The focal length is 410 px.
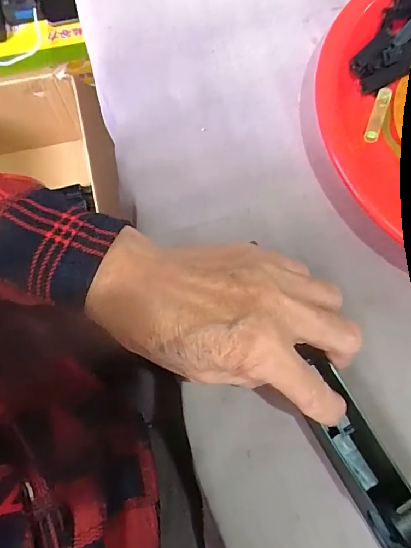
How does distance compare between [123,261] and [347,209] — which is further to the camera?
[347,209]

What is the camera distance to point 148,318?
188mm

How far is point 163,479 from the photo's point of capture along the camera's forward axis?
0.344 m

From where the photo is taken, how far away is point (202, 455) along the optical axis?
23.8 cm

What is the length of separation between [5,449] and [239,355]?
131 mm

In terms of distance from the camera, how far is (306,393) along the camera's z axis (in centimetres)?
19.4

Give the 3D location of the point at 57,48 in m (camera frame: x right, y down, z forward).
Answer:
(-0.314, -0.477, 0.857)

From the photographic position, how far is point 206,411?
0.786 ft

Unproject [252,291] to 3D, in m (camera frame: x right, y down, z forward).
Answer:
(0.022, 0.008, 0.192)

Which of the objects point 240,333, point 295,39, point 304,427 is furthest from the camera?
point 295,39

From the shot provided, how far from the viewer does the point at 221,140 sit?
29.3 cm

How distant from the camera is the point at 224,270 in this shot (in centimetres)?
20.0

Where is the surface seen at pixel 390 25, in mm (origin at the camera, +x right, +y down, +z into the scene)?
(139, -186, 304)

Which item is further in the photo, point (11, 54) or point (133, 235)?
point (11, 54)

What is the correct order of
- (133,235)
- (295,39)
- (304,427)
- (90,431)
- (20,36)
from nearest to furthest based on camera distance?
(133,235) < (304,427) < (90,431) < (295,39) < (20,36)

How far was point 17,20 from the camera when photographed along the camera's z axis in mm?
808

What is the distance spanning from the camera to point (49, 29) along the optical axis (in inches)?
32.53

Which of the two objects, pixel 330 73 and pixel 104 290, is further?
pixel 330 73

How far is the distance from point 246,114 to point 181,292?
0.173 meters

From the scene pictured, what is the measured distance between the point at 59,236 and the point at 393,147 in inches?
9.47

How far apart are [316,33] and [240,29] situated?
60 millimetres

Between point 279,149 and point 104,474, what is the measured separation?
253 mm

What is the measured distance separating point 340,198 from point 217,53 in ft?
0.487
